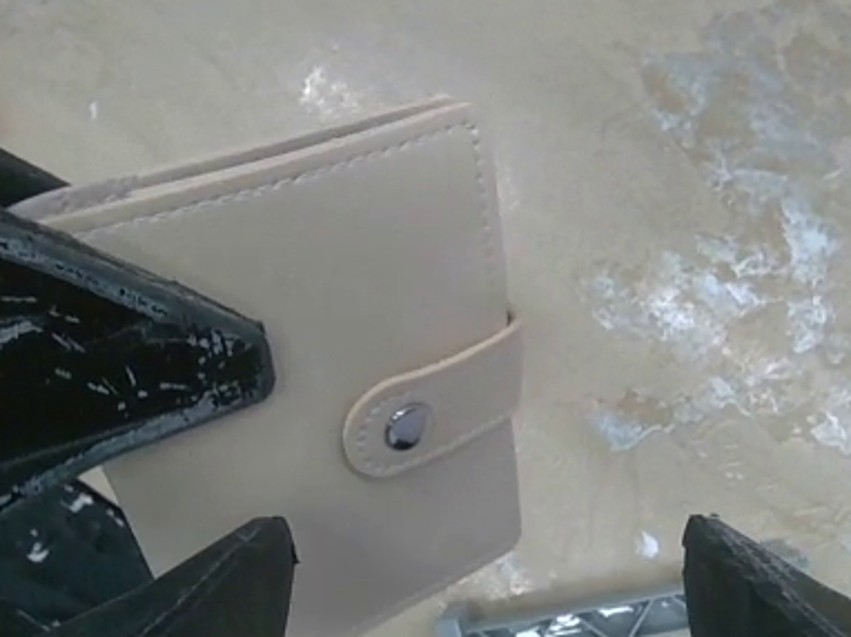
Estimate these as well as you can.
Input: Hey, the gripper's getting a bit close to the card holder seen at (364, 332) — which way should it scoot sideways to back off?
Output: right
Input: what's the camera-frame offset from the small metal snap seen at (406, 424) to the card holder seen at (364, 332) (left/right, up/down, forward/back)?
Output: 0.2 inches to the left / 0.6 inches up / 0.4 inches back
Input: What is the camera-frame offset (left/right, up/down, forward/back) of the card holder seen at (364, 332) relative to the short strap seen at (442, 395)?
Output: 0.5 inches to the left / 0.4 inches up / 0.5 inches back
